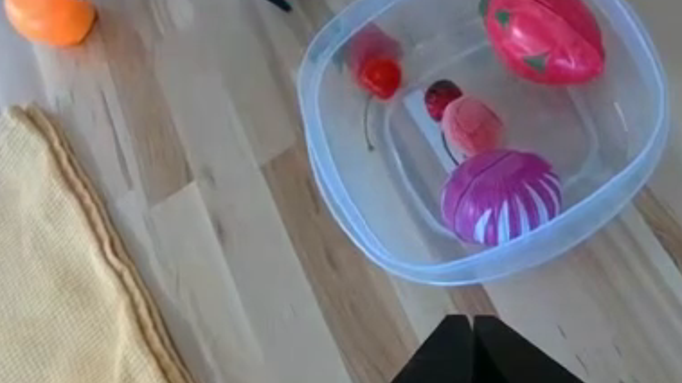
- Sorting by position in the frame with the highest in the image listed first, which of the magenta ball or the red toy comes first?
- the red toy
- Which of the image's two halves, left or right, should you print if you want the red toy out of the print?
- left
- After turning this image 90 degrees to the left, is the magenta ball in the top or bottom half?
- top
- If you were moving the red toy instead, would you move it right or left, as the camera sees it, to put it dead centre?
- left
